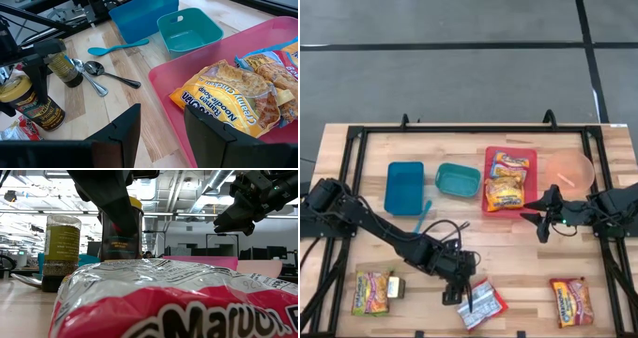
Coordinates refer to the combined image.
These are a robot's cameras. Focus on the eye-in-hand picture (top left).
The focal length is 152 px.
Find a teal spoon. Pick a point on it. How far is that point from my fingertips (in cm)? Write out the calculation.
Where the fingertips would meet: at (163, 111), depth: about 10.9 cm
Teal spoon: at (116, 45), depth: about 45.3 cm
Ahead = object depth - fingertip depth = 45.3 - 10.9 = 34.4 cm
Right of the fingertips: about -10.7 cm
Down from the fingertips: about -13.7 cm
Total distance = sqrt(ahead^2 + right^2 + down^2) = sqrt(34.4^2 + (-10.7)^2 + (-13.7)^2) = 38.5 cm
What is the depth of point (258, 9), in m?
0.40
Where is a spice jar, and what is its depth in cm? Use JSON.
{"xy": [65, 70], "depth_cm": 33.9}
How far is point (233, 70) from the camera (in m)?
0.23
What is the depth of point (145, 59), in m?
0.37
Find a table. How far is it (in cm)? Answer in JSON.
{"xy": [77, 125], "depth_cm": 29.5}
